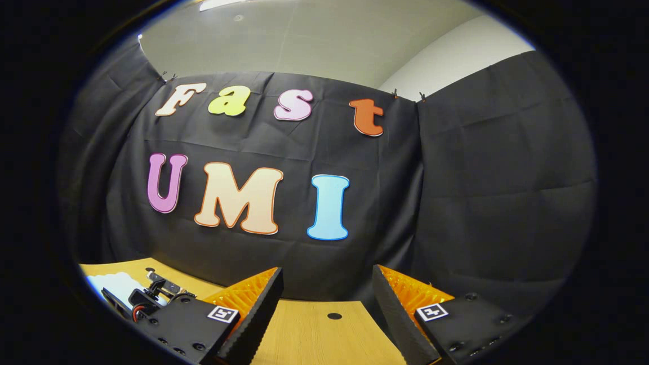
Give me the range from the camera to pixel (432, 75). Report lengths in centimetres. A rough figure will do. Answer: About 99cm.
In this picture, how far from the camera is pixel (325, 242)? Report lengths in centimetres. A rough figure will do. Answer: About 70cm.
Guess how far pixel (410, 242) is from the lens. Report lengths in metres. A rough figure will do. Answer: About 0.78m.
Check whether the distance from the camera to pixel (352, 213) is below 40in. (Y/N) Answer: Y.
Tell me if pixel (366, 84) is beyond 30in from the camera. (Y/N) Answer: Y.
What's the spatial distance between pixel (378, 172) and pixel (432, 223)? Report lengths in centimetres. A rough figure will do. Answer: About 38cm.
